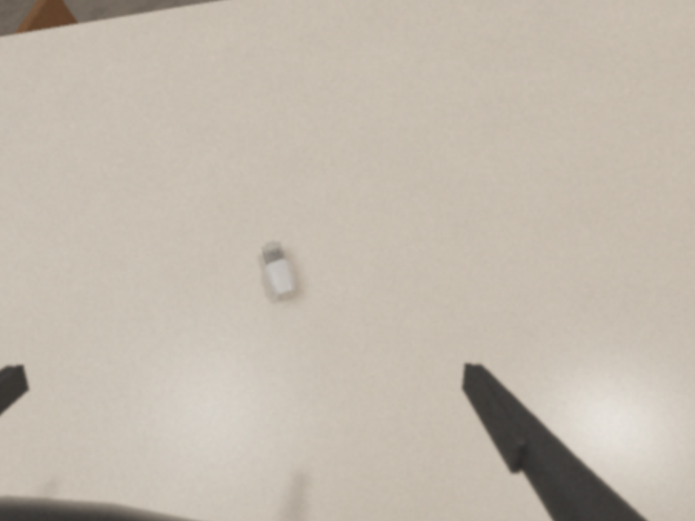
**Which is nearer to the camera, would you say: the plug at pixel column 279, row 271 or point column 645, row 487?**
Point column 645, row 487

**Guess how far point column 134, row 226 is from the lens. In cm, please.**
27.4 cm

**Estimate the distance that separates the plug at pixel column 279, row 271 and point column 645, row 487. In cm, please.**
18.8 cm

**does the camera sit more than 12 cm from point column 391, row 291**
Yes

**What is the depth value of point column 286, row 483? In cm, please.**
18.9 cm

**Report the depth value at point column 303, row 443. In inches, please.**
7.7 in

